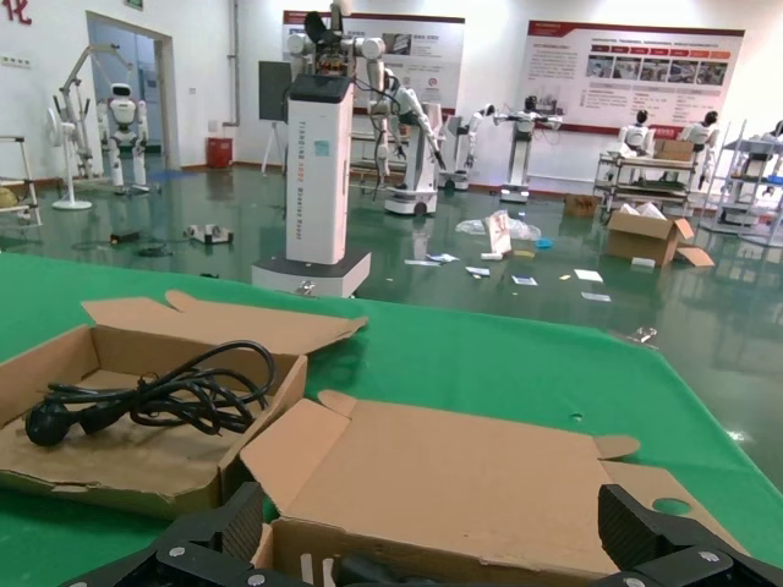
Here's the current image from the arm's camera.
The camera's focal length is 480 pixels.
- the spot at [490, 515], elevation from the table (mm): 33
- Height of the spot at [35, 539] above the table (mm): 0
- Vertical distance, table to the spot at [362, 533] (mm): 52
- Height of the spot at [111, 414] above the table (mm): 30
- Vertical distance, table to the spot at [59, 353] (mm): 40
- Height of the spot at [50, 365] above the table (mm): 33
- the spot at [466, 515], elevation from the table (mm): 35
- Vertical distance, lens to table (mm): 286
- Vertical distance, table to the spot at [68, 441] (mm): 0
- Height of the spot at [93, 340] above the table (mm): 34
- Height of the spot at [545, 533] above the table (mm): 33
